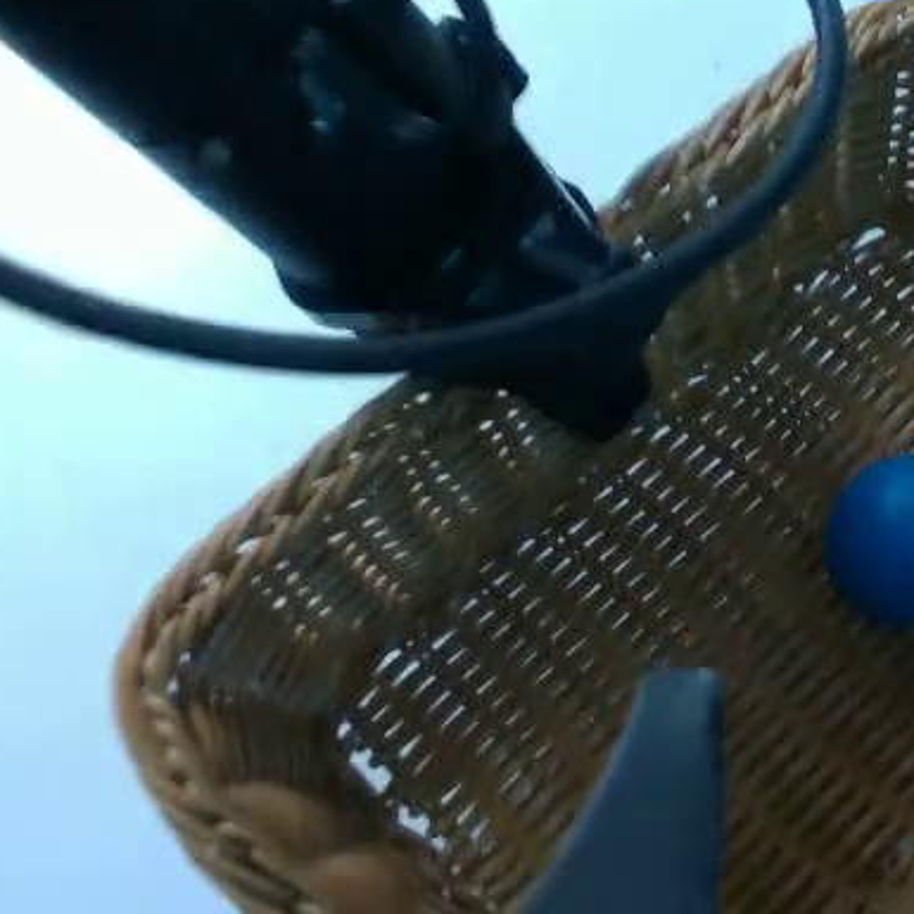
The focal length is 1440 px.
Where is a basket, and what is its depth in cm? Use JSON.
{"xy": [376, 687], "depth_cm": 41.8}
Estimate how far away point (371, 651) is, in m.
0.41
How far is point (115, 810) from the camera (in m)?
0.42
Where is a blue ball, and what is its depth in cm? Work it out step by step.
Location: (910, 528)
Opposite edges: (909, 457), (909, 625)
Size in the image = 625 - 457 = 168 px
Physical size: about 4.8 cm
Distance = focal length * physical size / size in the image = 1440 * 4.8 / 168 = 41.1 cm
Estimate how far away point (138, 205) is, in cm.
49.8
